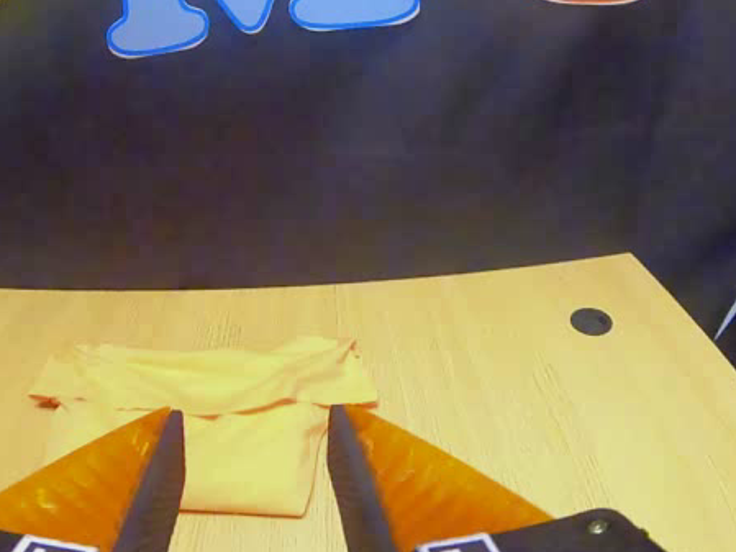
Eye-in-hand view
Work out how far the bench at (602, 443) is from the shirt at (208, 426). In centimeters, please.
37.0

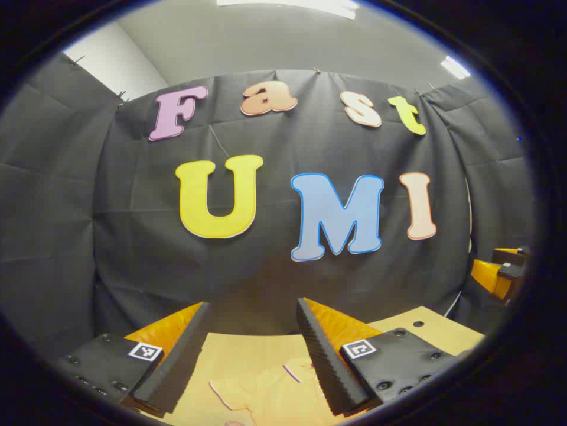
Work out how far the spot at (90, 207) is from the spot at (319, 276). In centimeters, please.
105.7

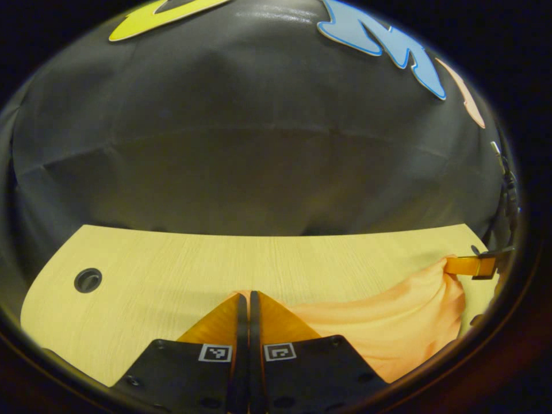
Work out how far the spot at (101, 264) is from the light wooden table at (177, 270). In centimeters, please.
13.2

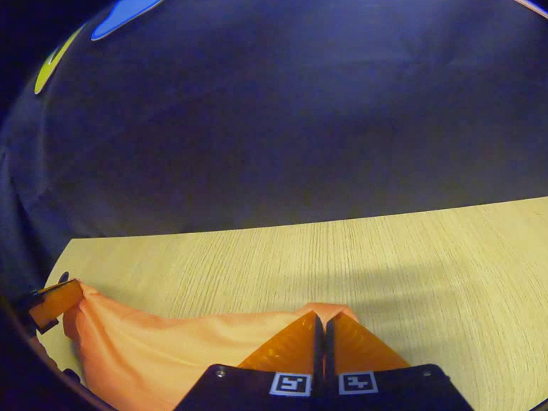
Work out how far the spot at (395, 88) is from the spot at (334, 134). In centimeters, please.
7.7

